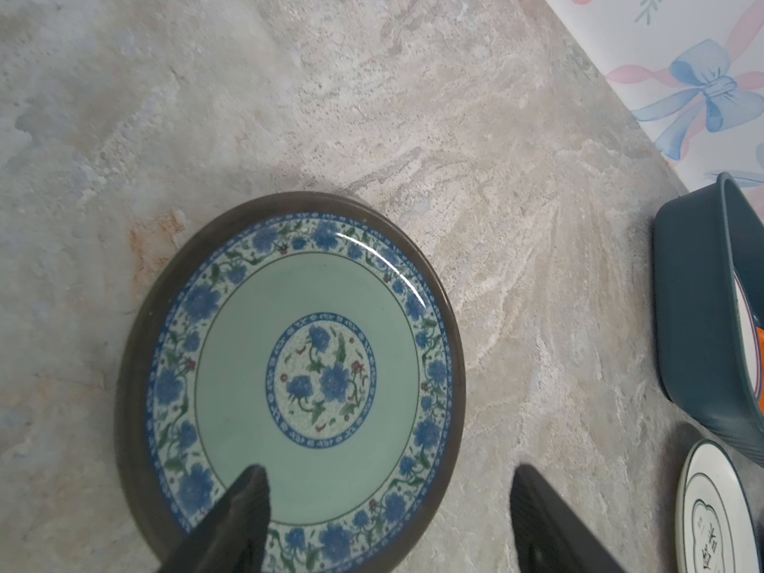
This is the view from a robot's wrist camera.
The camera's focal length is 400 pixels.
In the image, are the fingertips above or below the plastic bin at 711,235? In the image, the fingertips are below the plastic bin at 711,235.
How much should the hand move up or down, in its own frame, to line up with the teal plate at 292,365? Go 2.7 centimeters down.
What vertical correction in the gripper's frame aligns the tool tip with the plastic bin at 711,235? The gripper should go 6.3 centimeters down.
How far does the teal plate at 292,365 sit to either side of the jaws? About 4.4 centimeters left, I think.
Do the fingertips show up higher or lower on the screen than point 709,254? The fingertips are lower in the photo.
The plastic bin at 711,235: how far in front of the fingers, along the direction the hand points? Roughly 27.5 centimeters ahead of the tips.
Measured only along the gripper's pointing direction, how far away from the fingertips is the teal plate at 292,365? 6.9 centimeters ahead.
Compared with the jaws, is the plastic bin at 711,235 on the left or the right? Easy: right.
